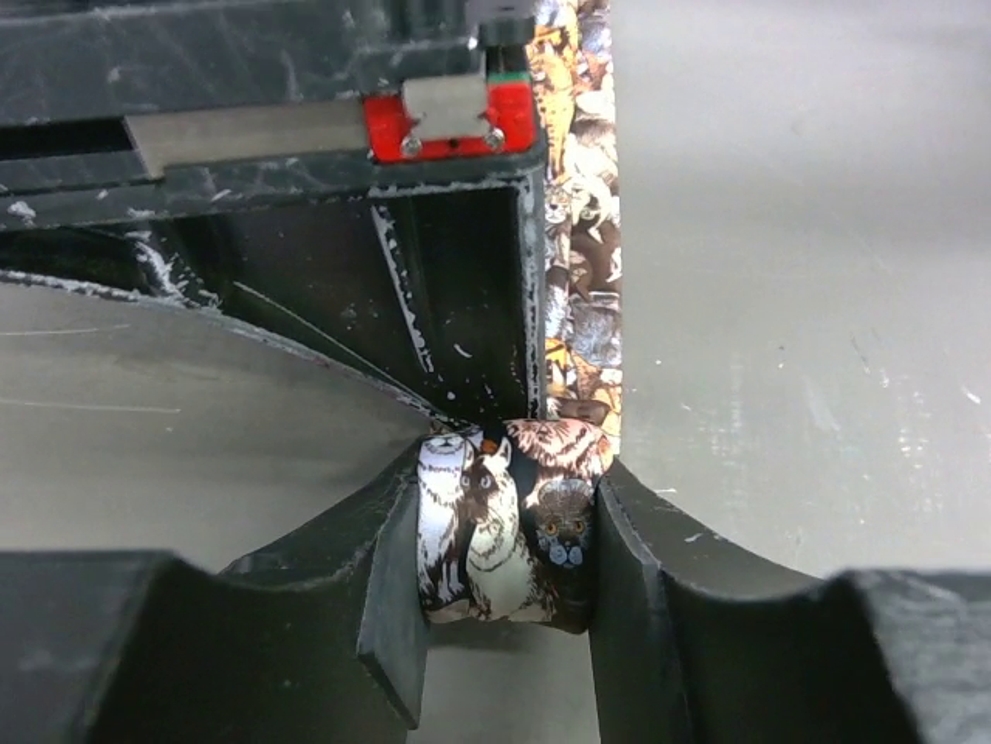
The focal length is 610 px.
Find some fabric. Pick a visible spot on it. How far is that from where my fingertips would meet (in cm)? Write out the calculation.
Where the fingertips would meet: at (507, 451), depth: about 14.9 cm
Fabric: at (507, 489), depth: about 11.3 cm
Ahead = object depth - fingertip depth = 11.3 - 14.9 = -3.6 cm
Right of the fingertips: about 0.0 cm
Down from the fingertips: about 0.2 cm
Distance = sqrt(ahead^2 + right^2 + down^2) = sqrt((-3.6)^2 + 0.0^2 + 0.2^2) = 3.6 cm
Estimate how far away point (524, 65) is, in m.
0.067
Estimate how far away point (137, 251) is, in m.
0.094
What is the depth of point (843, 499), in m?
0.157
